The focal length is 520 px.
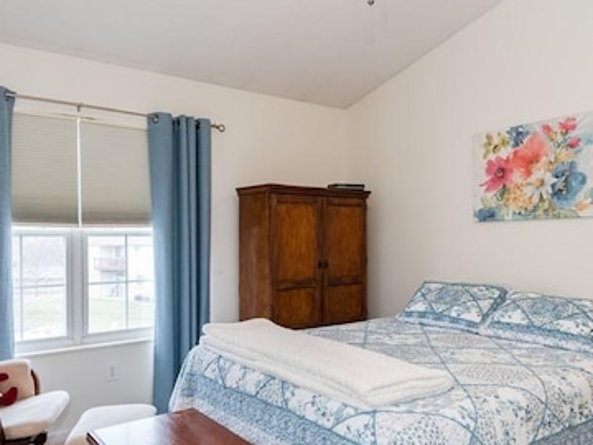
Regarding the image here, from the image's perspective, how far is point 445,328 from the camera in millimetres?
3256

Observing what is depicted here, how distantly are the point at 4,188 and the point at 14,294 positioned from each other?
26.8 inches

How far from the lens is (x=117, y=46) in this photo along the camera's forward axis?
11.5 feet

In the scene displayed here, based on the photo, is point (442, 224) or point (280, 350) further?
point (442, 224)

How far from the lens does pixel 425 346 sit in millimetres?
2718

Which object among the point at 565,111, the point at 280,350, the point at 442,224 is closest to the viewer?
the point at 280,350

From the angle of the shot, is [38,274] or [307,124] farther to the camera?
[307,124]

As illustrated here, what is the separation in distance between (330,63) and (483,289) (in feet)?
6.74

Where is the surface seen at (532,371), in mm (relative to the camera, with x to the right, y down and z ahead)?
(1023, 648, 2212)

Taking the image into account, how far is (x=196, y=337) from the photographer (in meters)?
3.86

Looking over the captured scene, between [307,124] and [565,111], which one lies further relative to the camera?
[307,124]

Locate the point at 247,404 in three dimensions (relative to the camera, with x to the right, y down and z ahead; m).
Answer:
(-0.21, 0.78, 2.19)

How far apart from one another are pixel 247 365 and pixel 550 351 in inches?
60.6

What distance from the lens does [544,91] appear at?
3.39 metres

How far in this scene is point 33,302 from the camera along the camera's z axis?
3.45 m

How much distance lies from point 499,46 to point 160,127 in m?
2.43

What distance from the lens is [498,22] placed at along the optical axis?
3.66 metres

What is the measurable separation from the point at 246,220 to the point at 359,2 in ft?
5.67

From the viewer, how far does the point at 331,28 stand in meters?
3.69

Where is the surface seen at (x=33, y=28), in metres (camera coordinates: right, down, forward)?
(-1.57, -1.15, 3.22)

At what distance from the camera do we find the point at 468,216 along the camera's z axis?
3.81m

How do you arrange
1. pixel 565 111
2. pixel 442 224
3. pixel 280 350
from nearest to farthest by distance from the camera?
pixel 280 350, pixel 565 111, pixel 442 224

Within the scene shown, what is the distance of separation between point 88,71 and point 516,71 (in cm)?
288
